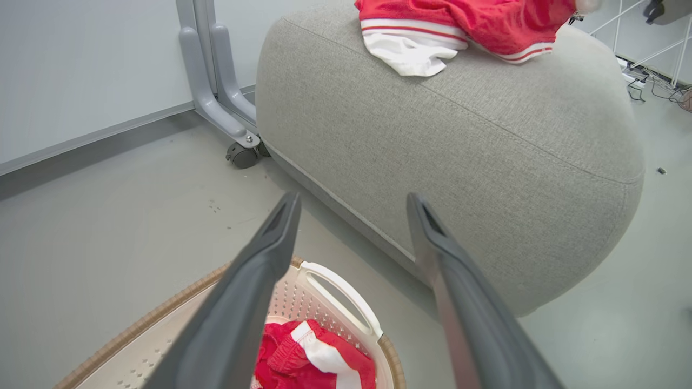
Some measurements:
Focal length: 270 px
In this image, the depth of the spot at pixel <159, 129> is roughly 24.6 in.
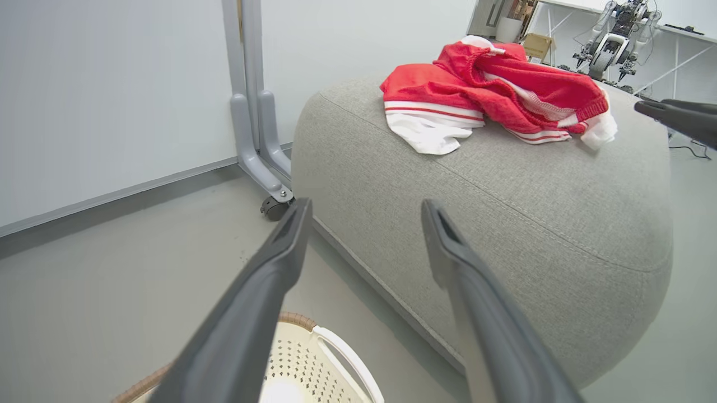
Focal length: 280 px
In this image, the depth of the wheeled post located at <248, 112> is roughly 25.4 in.
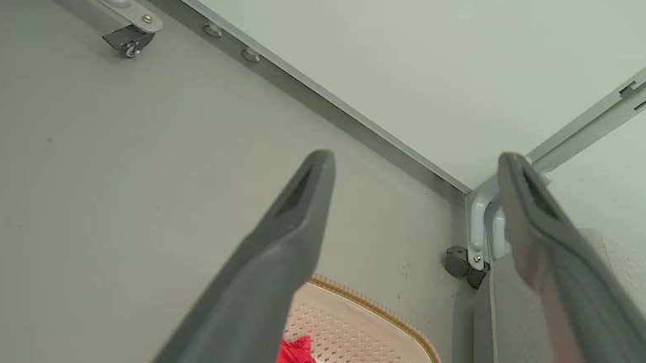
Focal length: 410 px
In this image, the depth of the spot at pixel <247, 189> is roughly 27.8 in.
